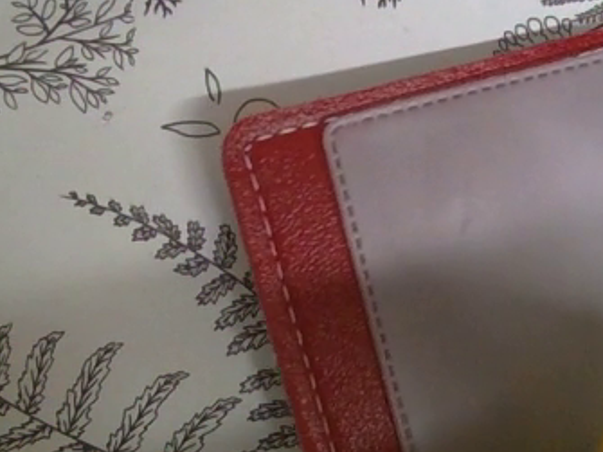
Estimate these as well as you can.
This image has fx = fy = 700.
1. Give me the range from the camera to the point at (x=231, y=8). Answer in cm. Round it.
About 10 cm
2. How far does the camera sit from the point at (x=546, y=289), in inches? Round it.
About 4 in
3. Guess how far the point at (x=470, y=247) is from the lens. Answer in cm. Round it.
About 10 cm
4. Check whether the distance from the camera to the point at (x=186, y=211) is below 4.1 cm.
No
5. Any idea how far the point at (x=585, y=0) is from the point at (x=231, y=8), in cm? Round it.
About 5 cm
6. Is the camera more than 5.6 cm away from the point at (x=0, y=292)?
Yes
